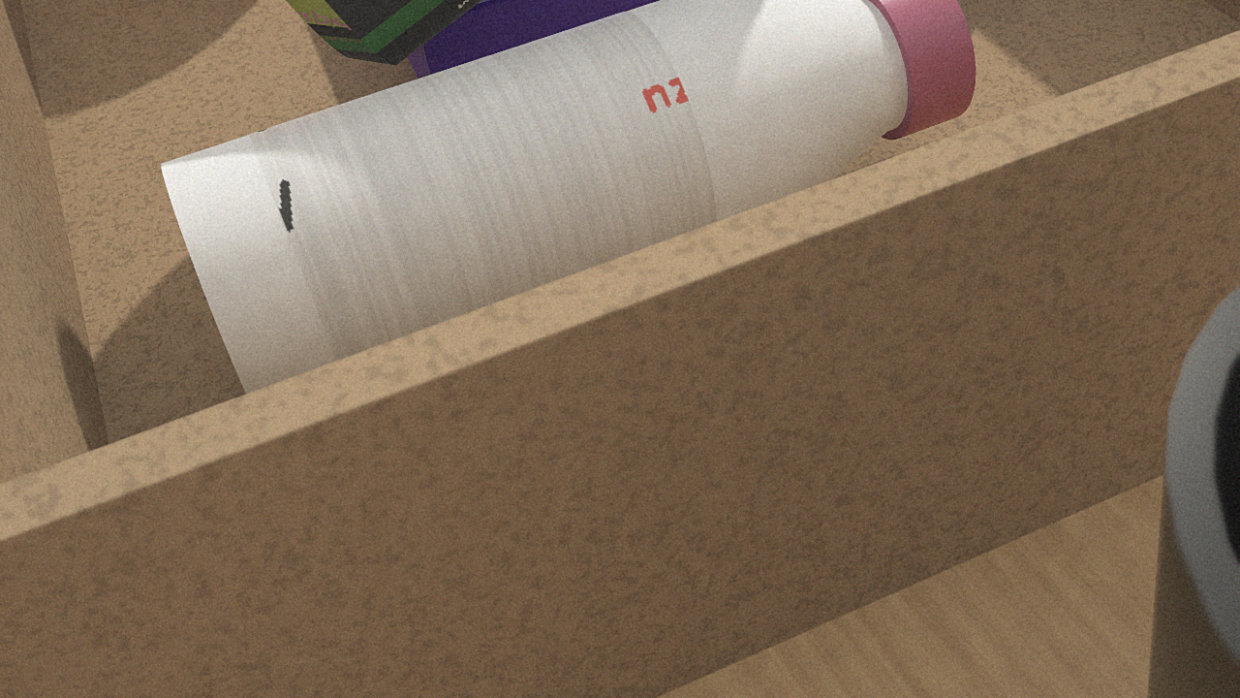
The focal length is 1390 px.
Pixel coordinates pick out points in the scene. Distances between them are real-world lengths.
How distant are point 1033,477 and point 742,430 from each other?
0.06 meters

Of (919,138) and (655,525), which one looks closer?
(655,525)

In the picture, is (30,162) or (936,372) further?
(30,162)

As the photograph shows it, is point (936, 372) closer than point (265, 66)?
Yes

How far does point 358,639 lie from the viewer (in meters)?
0.17

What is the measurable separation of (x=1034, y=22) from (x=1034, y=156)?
161 mm

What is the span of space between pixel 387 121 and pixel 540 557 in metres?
0.09

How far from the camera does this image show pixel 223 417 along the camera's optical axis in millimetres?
144

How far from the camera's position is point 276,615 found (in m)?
0.16

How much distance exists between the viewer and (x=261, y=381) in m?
0.22

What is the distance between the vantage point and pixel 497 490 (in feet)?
0.52

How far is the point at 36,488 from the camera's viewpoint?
140 mm

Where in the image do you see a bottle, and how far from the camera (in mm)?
(546,164), 224 mm

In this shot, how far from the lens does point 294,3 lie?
0.795ft

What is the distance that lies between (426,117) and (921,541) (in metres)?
0.10

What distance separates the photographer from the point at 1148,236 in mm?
177

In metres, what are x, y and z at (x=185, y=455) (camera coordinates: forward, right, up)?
(0.140, -0.044, -0.011)

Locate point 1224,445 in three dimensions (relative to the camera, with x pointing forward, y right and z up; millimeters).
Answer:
(105, 46, -7)
